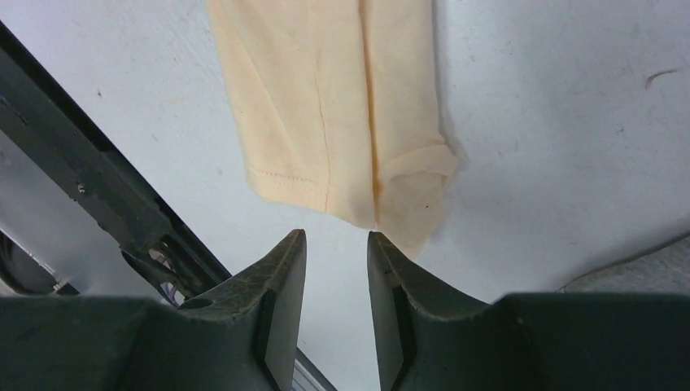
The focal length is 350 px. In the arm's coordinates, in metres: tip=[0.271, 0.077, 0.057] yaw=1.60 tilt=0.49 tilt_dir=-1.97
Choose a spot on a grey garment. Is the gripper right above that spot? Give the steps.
Grey garment: pixel (655, 273)
Going straight down, the gripper lands at: (358, 204)
Error right in the image ≈ 0.121 m
Error up in the image ≈ -0.002 m
Image right, in the arm's axes = (cos(yaw), sin(yaw)) = (cos(1.60), sin(1.60)) = (-0.029, 1.000)
Image up, in the arm's axes = (-sin(yaw), cos(yaw)) = (-1.000, -0.029)
Move = error right * image right + error up * image up = 0.121 * (-0.029, 1.000) + (-0.002) * (-1.000, -0.029) = (-0.002, 0.121) m
Target = tip + move = (0.271, 0.077) + (-0.002, 0.121) = (0.269, 0.198) m
Length of the move = sqrt((-0.002)^2 + 0.121^2) = 0.121 m
Lined up (within 0.02 m)? 0.121 >= 0.02, so no
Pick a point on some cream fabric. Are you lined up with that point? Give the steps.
Cream fabric: pixel (326, 60)
Going straight down, the gripper lands at: (358, 204)
Error right in the image ≈ -0.018 m
Error up in the image ≈ 0.064 m
Image right, in the arm's axes = (cos(yaw), sin(yaw)) = (cos(1.60), sin(1.60)) = (-0.029, 1.000)
Image up, in the arm's axes = (-sin(yaw), cos(yaw)) = (-1.000, -0.029)
Move = error right * image right + error up * image up = -0.018 * (-0.029, 1.000) + 0.064 * (-1.000, -0.029) = (-0.063, -0.020) m
Target = tip + move = (0.271, 0.077) + (-0.063, -0.020) = (0.208, 0.057) m
Length of the move = sqrt((-0.063)^2 + (-0.020)^2) = 0.066 m
Lined up (within 0.02 m)? 0.066 >= 0.02, so no
